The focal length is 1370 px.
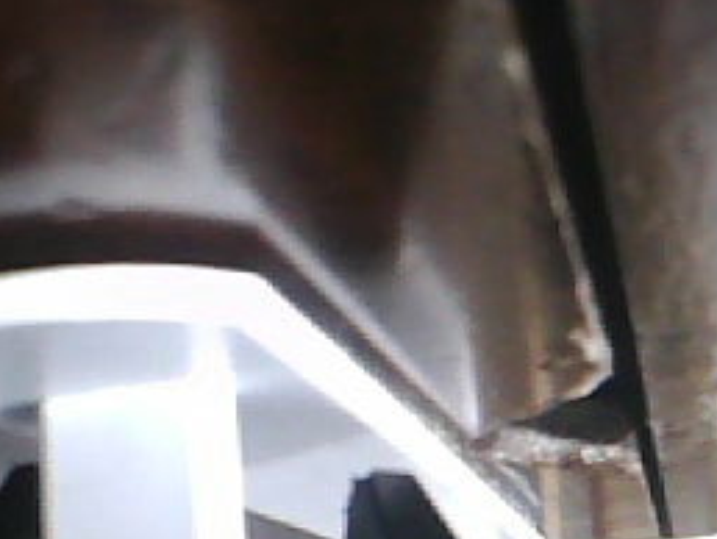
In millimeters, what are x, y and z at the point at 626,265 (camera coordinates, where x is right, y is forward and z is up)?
(20, 104, 0)

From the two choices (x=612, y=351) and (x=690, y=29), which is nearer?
(x=690, y=29)

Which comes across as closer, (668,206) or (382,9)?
(382,9)

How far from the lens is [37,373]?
9.3 centimetres

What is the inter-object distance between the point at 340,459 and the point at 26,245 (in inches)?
2.54

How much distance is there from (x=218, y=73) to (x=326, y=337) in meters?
0.044

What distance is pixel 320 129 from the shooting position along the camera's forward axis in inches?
2.73

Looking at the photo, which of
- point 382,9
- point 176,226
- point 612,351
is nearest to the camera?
point 382,9

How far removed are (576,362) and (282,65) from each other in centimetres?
7.5

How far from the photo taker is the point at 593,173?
0.083 metres

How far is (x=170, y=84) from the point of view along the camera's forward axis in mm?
62

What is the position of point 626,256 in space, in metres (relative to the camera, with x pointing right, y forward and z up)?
(0.019, 0.102, 0.001)

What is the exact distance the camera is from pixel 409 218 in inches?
3.29

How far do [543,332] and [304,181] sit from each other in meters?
0.047

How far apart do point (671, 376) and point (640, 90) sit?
8.1 centimetres

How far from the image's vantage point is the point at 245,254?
8.7 cm

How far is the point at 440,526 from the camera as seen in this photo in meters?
0.106

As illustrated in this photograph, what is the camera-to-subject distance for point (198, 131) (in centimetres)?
6.8

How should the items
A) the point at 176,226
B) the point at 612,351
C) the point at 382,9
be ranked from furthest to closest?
the point at 612,351 → the point at 176,226 → the point at 382,9

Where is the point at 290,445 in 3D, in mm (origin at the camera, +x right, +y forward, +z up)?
(-6, 129, -16)

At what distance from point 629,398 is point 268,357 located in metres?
0.085

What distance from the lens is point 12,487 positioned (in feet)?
0.348

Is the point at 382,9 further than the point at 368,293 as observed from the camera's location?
No
